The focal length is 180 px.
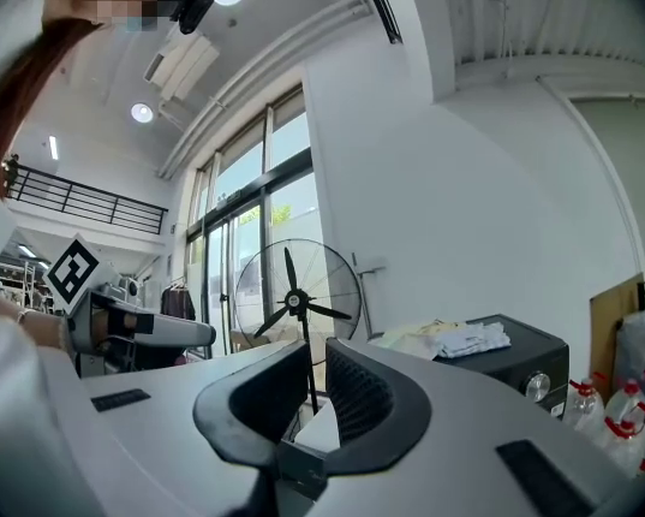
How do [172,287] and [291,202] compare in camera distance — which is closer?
[291,202]

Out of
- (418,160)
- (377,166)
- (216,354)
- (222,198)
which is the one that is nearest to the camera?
(418,160)

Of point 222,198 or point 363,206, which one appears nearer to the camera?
point 363,206

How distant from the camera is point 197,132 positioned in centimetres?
275.8

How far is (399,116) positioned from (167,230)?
4773 mm

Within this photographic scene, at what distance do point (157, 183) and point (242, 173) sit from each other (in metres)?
2.92

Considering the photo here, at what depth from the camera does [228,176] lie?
2818mm

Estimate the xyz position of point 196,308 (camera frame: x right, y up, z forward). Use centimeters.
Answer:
(-221.2, -90.0, 277.5)

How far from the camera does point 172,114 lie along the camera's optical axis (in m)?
2.44

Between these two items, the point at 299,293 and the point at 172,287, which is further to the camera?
the point at 172,287

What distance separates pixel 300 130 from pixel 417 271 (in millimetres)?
2204

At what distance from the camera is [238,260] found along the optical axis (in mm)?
2335

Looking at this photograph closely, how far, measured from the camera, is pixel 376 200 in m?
1.18

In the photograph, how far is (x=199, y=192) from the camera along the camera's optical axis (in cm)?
343.7

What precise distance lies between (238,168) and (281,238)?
1747 millimetres

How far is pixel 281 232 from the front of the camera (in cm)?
200.3

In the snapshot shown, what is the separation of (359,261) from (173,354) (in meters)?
1.12

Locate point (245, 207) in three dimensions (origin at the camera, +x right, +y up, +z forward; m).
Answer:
(-1.095, 0.722, 2.408)

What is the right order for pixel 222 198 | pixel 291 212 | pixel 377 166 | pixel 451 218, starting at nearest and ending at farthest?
pixel 451 218, pixel 377 166, pixel 291 212, pixel 222 198

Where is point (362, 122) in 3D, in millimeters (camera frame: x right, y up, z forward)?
(341, 1146, 1290)

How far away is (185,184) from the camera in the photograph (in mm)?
3269

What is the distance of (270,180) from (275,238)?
0.74m

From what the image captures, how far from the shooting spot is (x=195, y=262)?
303.0 centimetres
